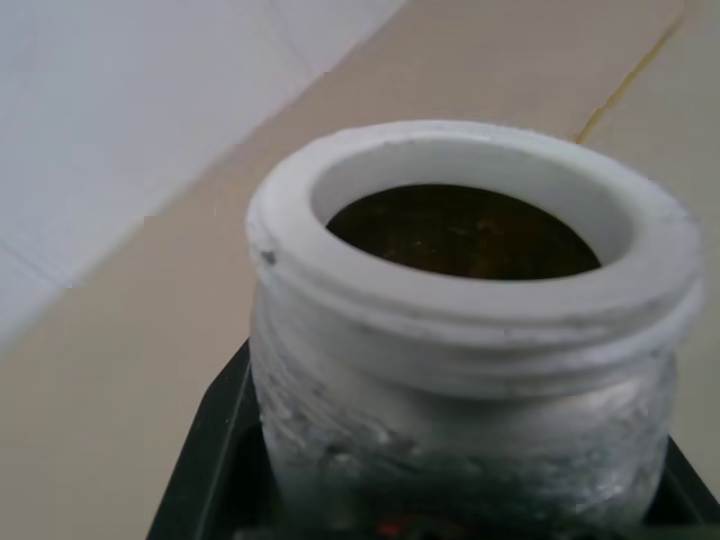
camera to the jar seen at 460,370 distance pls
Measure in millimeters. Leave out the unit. 55
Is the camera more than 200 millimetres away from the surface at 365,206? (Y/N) N
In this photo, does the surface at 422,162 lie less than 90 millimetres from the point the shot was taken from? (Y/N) Y
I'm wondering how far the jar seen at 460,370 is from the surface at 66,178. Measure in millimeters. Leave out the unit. 504
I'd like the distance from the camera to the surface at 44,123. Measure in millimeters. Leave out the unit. 416
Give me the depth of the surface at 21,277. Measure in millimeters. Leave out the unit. 440
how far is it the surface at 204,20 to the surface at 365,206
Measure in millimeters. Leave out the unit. 513
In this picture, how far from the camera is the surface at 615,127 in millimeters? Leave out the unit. 277
